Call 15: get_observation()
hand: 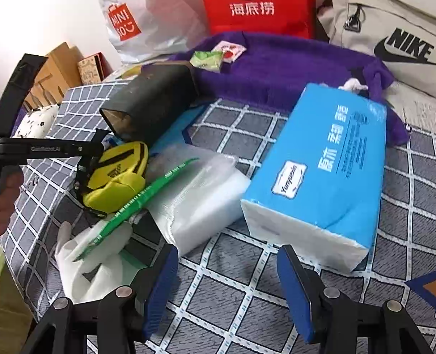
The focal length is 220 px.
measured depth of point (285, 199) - 128 mm
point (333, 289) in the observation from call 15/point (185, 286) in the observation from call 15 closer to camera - point (333, 289) in the observation from call 15
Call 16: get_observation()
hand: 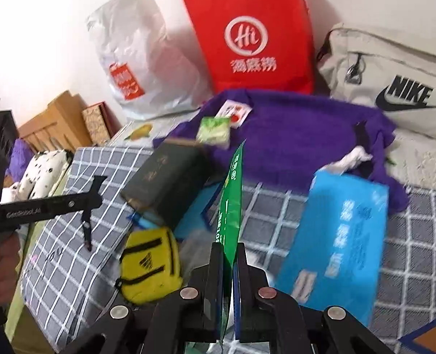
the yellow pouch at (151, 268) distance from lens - 236 mm
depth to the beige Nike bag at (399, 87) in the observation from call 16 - 269 mm
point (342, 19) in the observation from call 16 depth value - 353 mm
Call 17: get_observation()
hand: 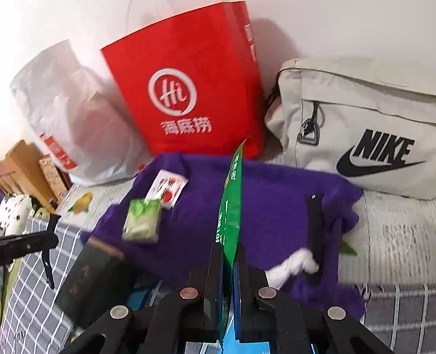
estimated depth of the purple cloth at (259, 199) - 333 mm
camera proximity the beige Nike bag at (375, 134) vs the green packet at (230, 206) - the green packet
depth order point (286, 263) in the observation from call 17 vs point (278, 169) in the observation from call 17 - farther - point (278, 169) in the observation from call 17
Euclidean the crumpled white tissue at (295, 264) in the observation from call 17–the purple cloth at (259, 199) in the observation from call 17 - 131 mm
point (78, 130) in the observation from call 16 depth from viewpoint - 868 mm
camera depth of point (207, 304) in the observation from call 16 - 71 mm
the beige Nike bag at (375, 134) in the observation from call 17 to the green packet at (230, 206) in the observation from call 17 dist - 246 mm
